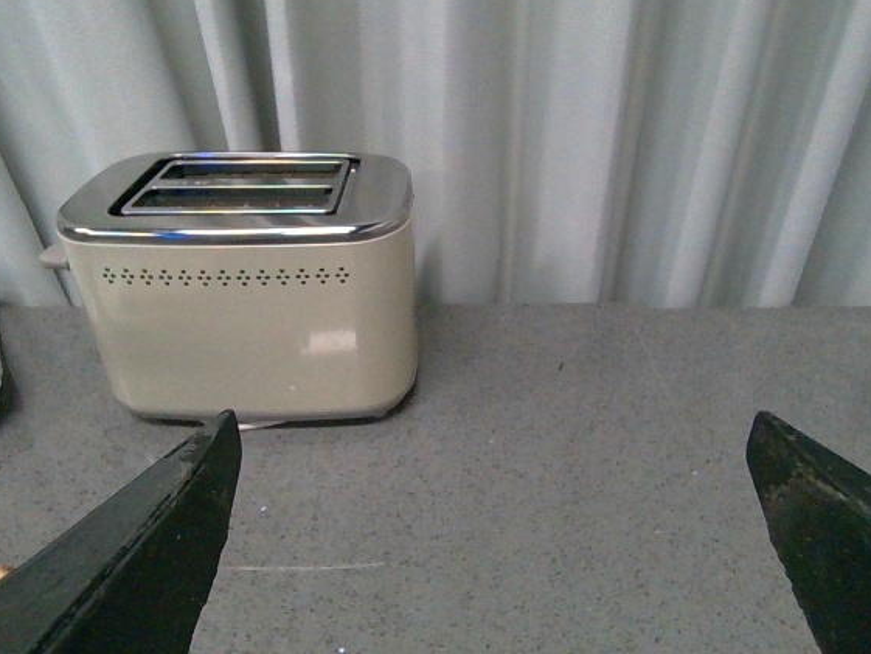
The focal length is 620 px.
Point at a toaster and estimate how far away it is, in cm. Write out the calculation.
Location: (246, 299)
Edge pixels: (79, 289), (413, 289)
Apparent size = 413 - 79 = 334 px
True size ≈ 23.9 cm
Depth = focal length * true size / apparent size = 620 * 23.9 / 334 = 44.4 cm
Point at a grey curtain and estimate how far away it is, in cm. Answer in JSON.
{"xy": [632, 95], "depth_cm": 57.4}
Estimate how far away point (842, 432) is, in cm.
50.0
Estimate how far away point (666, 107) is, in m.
0.602
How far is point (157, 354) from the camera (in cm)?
46.1
